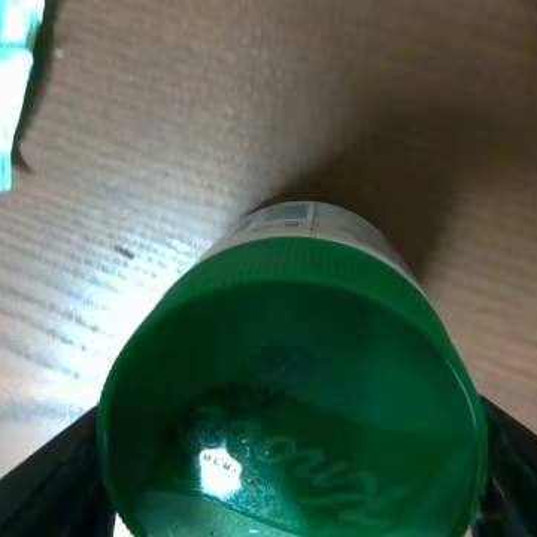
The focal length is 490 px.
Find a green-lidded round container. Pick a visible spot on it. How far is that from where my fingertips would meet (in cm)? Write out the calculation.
Where the fingertips would meet: pixel (279, 444), depth ≈ 9.5 cm
Green-lidded round container: pixel (293, 425), depth ≈ 7.7 cm
Forward = object depth − fingertip depth = 7.7 − 9.5 = -1.8 cm
Right of the fingertips ≈ 0.2 cm
Down from the fingertips ≈ -1.0 cm
Distance = √(forward² + right² + down²) = √((-1.8)² + 0.2² + (-1.0)²) = 2.1 cm
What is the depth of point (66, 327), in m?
0.171
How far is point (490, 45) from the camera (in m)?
0.140
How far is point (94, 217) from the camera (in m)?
0.162
